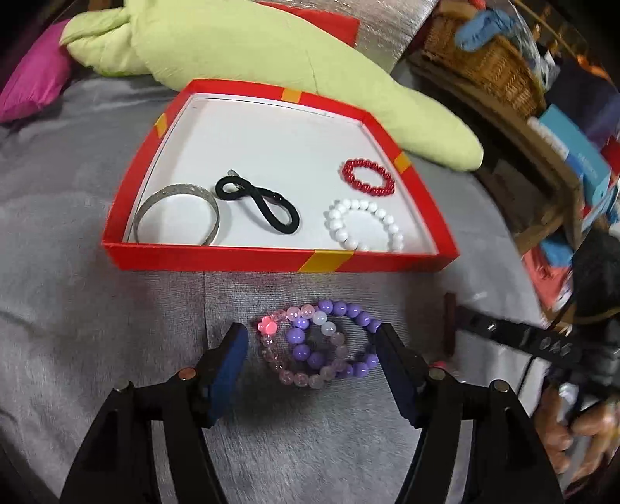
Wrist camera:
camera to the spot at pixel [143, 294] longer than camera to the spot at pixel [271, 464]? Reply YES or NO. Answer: YES
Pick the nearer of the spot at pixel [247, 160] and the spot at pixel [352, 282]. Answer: spot at pixel [352, 282]
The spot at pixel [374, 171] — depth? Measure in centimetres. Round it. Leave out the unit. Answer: 24
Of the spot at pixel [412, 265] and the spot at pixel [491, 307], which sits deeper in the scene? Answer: spot at pixel [491, 307]
